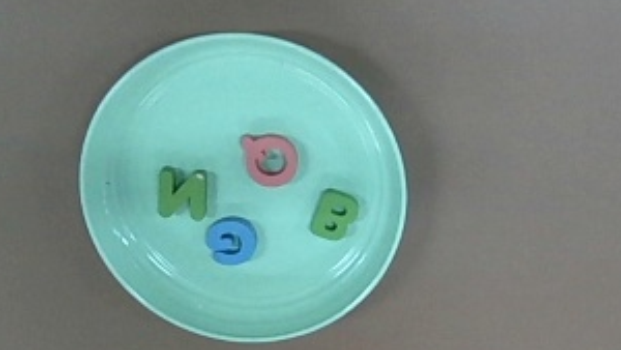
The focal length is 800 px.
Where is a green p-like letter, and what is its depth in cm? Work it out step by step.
Location: (179, 189)
Opposite edges: (157, 190), (207, 196)
Apparent size = √((207 - 157)² + (196 - 190)²) = 50 px
Actual size ≈ 3.1 cm
Distance = focal length · actual size / apparent size = 800 · 3.1 / 50 = 49.6 cm
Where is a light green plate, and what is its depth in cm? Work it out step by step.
Location: (185, 106)
Opposite edges: (81, 187), (406, 187)
Apparent size = 406 - 81 = 325 px
Actual size ≈ 19.7 cm
Distance = focal length · actual size / apparent size = 800 · 19.7 / 325 = 48.5 cm
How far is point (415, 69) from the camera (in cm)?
48.1
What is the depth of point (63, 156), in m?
0.504
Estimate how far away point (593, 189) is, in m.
0.506
